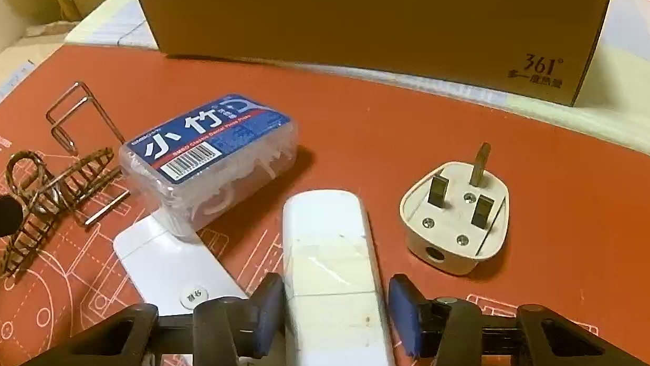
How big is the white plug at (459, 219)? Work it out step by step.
Real size ≈ 4.3 cm
Endpoints: (435, 170), (481, 261)
Size in pixels = √((481 - 435)² + (261 - 170)²) = 102 px
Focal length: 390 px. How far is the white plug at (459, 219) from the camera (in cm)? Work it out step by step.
Depth = focal length × real size / size in pixels = 390 × 4.3 / 102 = 16.4 cm
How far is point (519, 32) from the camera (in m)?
0.200
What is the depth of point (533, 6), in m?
0.183
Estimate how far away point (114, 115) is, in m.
0.270
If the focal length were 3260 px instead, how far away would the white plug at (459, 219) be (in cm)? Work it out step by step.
Depth = focal length × real size / size in pixels = 3260 × 4.3 / 102 = 137.4 cm
